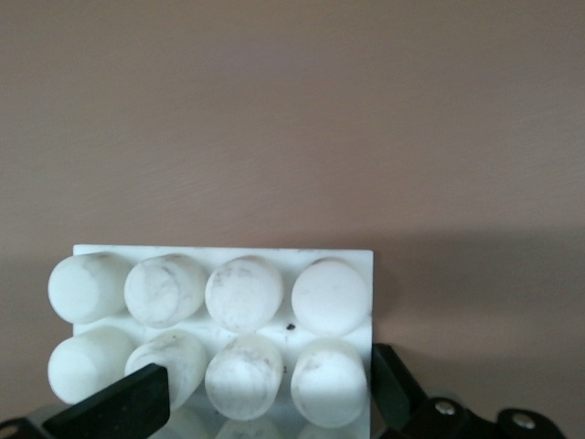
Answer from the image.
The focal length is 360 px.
- How far away does the spot at pixel x=260, y=192 sit from the point where this was shot? (in centimetres) Digits only.
= 15.2
- what is distance of the spot at pixel x=191, y=406 to the camera
(in centimetres) Digits only.
= 14.8
- From where this photo was taken, how far away is the spot at pixel x=326, y=257? (in centimetres) Digits only.
= 14.0
- How far off is the spot at pixel x=334, y=239 from whoever took this picture? (in centimetres) Digits only.
= 14.7
- Distance of the spot at pixel x=200, y=347 from the lens? (in centimetres) Digits only.
= 14.6
- What distance is the spot at pixel x=448, y=74 from the camera at? (in centimetres) Digits only.
= 14.2
